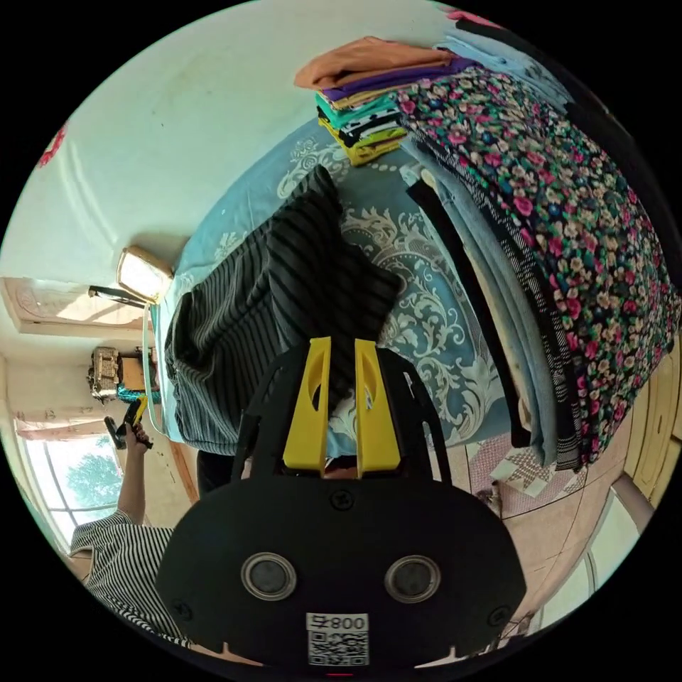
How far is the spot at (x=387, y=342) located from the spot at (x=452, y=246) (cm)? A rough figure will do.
13 centimeters
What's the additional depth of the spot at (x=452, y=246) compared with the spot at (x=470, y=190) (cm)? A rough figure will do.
7 centimeters
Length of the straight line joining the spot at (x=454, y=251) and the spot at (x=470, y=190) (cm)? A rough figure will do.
7 centimeters
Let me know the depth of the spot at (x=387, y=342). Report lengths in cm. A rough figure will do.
24 centimeters
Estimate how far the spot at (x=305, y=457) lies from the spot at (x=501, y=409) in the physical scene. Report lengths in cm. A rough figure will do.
22 centimeters
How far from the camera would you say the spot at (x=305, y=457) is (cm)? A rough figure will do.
6 centimeters
